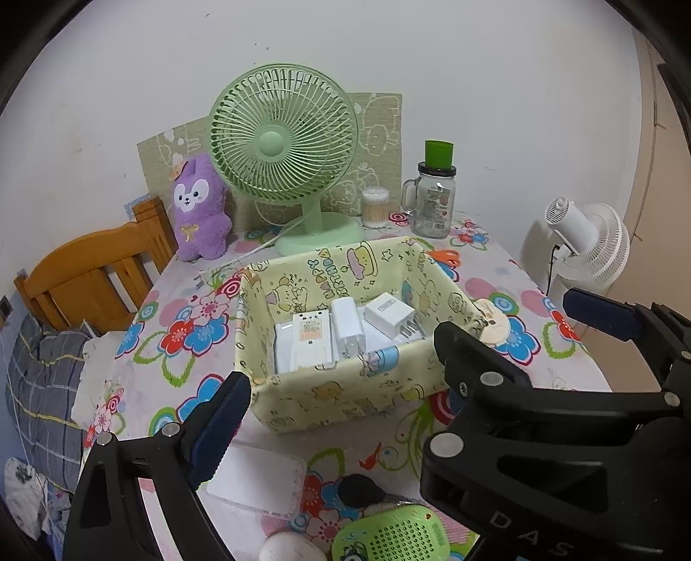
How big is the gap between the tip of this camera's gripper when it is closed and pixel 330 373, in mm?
42

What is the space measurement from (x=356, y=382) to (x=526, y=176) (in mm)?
752

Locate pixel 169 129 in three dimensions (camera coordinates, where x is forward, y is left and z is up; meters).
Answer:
(0.386, 0.389, 0.376)

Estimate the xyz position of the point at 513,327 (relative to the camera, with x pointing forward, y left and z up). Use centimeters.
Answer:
(31.1, -22.5, -3.5)

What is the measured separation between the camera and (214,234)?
0.47 m

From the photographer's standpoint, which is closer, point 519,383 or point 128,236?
point 519,383

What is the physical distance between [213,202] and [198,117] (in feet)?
0.68

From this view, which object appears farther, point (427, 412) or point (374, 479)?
point (427, 412)

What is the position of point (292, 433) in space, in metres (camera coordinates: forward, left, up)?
(0.231, 0.054, -0.127)

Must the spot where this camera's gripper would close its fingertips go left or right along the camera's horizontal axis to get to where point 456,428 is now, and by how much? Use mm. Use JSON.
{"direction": "right", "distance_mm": 28}

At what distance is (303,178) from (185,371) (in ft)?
0.99

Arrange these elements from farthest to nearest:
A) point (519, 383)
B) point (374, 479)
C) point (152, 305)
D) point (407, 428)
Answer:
point (152, 305) > point (407, 428) > point (374, 479) > point (519, 383)

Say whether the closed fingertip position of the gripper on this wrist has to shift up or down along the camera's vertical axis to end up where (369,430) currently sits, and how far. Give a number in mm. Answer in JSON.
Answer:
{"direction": "down", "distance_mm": 87}

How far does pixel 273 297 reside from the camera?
0.992ft

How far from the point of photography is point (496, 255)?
44.5 centimetres

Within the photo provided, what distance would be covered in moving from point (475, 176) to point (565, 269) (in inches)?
14.60

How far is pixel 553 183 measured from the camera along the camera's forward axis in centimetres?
57.9

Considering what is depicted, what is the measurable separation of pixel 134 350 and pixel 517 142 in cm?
94.6

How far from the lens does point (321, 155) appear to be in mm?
307

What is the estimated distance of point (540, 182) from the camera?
576 mm

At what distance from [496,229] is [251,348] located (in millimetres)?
736

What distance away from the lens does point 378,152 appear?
512 mm

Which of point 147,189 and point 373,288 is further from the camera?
point 147,189

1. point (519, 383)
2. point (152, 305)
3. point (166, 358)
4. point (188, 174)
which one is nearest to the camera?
point (519, 383)

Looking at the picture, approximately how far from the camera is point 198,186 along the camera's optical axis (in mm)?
429

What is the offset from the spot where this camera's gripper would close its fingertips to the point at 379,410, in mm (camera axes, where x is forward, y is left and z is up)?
(102, -30, -67)

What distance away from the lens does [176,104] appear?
0.35 meters
